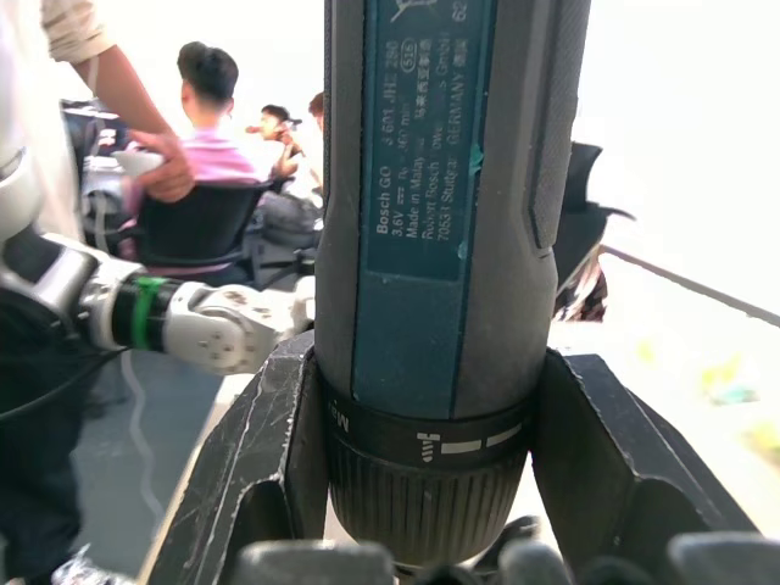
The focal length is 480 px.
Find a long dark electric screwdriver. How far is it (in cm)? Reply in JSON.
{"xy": [451, 96], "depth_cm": 5.9}
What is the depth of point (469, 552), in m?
0.087
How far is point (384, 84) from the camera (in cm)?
6.1
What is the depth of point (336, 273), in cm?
7.0
